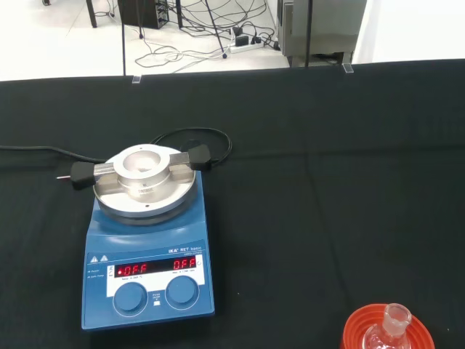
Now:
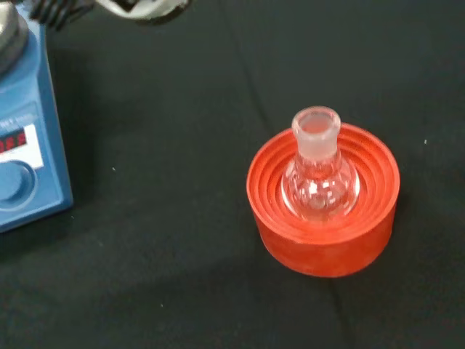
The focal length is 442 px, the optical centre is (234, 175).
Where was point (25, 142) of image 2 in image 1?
[194, 266]
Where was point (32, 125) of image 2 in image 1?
[200, 255]
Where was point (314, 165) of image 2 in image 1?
[391, 337]
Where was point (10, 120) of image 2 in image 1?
[187, 248]
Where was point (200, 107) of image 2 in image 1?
[299, 263]
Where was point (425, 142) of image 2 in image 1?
[448, 329]
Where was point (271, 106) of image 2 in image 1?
[348, 276]
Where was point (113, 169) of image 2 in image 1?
[238, 294]
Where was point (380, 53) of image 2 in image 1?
[423, 258]
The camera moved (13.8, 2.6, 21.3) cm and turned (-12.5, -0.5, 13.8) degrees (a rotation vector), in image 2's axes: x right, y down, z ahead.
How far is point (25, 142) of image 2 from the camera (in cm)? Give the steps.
In image 1: (194, 266)
Lens distortion: small
With the camera's turn undone = (194, 266) rotated by (12.5, 0.5, -13.8) degrees = (210, 175)
Shift in x = 210 - 25 = 185 px
Pixels from centre = 210 - 234 = -24 px
Depth = (focal length * move right - pixels from centre * move ahead) / shift = (442 * 13.8 - (-24) * 21.3) / 185 = (6099.6 - (-511.2)) / 185 = 6610.8 / 185 = 35.7 cm
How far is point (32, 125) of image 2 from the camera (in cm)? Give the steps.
In image 1: (200, 255)
Lens distortion: small
With the camera's turn undone = (200, 255) rotated by (12.5, 0.5, -13.8) degrees = (213, 164)
Shift in x = 213 - 32 = 181 px
Pixels from centre = 213 - 234 = -21 px
Depth = (focal length * move right - pixels from centre * move ahead) / shift = (442 * 13.8 - (-21) * 21.3) / 181 = (6099.6 - (-447.3)) / 181 = 6546.9 / 181 = 36.2 cm
